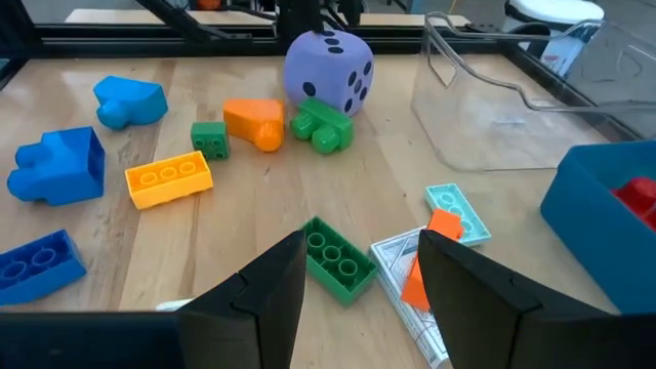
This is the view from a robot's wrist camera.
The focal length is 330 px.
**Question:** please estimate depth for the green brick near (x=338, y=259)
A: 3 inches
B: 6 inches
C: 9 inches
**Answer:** C

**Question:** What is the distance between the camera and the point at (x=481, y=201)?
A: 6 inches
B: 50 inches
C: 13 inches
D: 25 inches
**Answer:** C

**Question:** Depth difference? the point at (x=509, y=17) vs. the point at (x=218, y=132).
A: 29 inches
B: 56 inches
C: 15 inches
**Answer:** B

